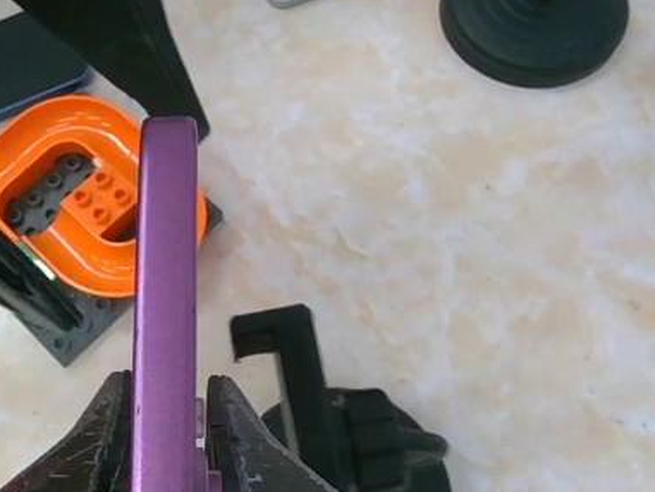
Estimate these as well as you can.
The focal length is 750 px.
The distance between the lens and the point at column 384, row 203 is 0.451 meters.
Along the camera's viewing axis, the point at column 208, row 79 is 0.476 meters out.
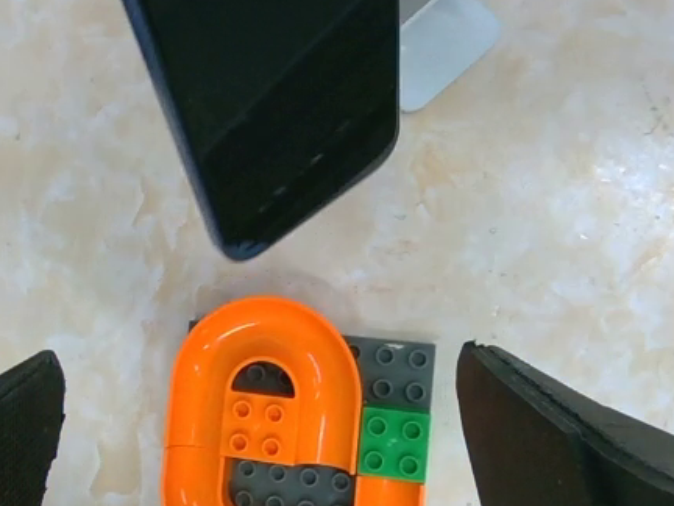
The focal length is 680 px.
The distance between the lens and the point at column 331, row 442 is 0.320 meters.
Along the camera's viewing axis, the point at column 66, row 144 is 0.380 meters out.
